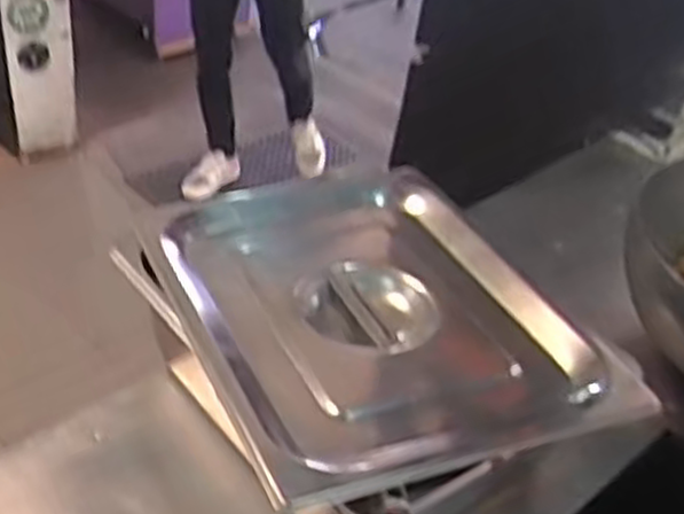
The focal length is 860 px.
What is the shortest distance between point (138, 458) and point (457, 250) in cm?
29.7

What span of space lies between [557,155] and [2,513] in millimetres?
942

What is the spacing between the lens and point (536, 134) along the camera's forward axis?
128.2 centimetres

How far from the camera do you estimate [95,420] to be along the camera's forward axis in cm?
63.6

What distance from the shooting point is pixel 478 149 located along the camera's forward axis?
137.5 centimetres

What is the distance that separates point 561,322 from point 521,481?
120 millimetres

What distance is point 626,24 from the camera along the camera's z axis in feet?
3.87

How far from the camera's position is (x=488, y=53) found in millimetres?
1304

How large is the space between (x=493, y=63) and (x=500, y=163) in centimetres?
14.7

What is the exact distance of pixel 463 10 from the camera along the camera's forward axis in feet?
4.21

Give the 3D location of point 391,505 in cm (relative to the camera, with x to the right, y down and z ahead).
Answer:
(2.7, 13.7, 46.4)

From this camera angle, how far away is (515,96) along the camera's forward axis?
1283 millimetres

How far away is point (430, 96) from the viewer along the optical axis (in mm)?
1364

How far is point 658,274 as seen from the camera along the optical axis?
70.0cm

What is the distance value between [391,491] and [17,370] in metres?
2.22

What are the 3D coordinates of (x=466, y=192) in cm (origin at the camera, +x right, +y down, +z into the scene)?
(19.1, -9.5, 138.8)

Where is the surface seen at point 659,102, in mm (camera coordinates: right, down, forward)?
(392, -185, 1147)

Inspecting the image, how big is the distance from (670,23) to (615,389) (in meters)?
0.68
